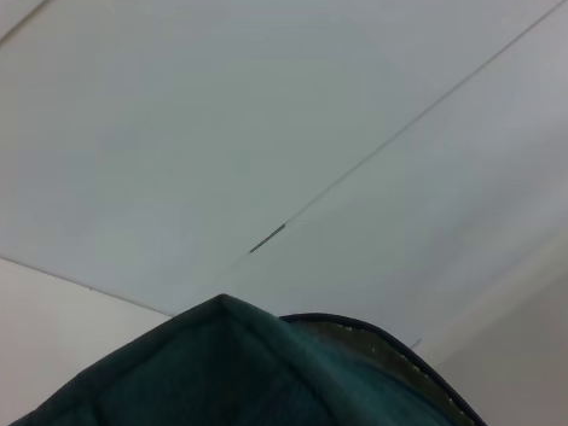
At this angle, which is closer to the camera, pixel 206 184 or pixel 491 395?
pixel 206 184

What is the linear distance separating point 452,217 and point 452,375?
811 mm

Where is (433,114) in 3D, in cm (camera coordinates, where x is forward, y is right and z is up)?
(67.9, 13.5, 9.0)

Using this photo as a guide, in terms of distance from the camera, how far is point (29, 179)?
450mm

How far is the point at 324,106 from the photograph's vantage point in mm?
567

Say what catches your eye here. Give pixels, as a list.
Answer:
- bag (262, 413)

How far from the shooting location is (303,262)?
79.0cm

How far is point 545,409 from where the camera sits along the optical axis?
1582 mm

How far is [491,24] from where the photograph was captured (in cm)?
61.0

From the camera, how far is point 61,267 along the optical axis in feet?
1.792

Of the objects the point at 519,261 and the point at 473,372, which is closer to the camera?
the point at 519,261

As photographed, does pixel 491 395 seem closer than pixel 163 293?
No

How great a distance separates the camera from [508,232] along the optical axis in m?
1.116

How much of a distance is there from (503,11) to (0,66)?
40.5cm

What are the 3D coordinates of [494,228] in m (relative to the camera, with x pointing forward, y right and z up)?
(1.064, 0.297, -0.022)

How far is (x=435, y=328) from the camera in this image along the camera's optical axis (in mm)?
1363

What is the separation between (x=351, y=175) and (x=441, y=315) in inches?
26.95

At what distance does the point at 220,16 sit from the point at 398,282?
65.7cm
